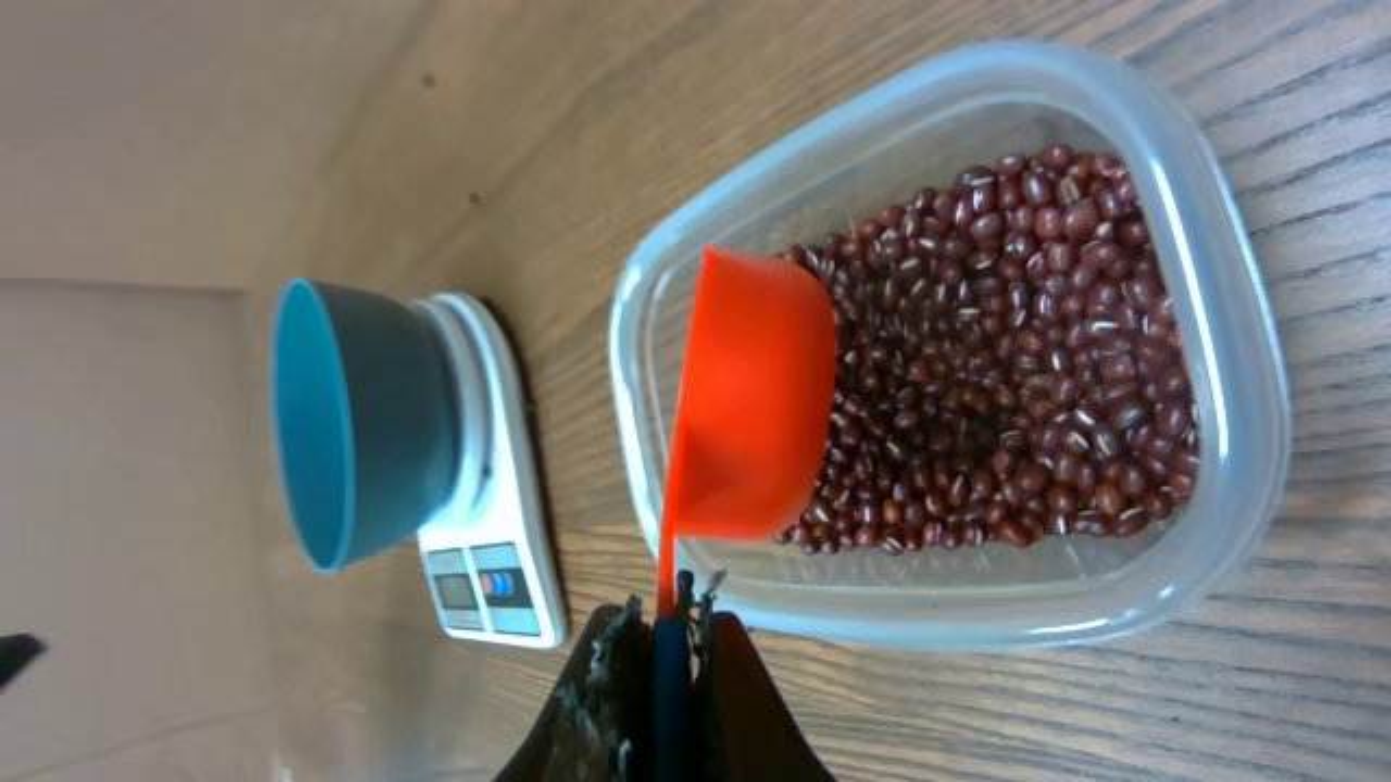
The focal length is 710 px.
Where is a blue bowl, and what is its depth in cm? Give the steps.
Location: (359, 372)
Opposite edges: (355, 289), (374, 551)
Apparent span = sqrt((374 - 355)**2 + (551 - 289)**2) = 263 px
Real span ~ 13.9 cm
Depth = focal length * real span / apparent span = 710 * 13.9 / 263 = 37.5 cm
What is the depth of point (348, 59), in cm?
54.7
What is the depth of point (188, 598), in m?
0.99
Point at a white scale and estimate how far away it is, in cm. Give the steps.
Location: (485, 552)
Opposite edges: (439, 294), (503, 642)
Apparent span = sqrt((503 - 439)**2 + (642 - 294)**2) = 354 px
Real span ~ 21.4 cm
Depth = focal length * real span / apparent span = 710 * 21.4 / 354 = 42.9 cm
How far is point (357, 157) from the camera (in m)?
0.62
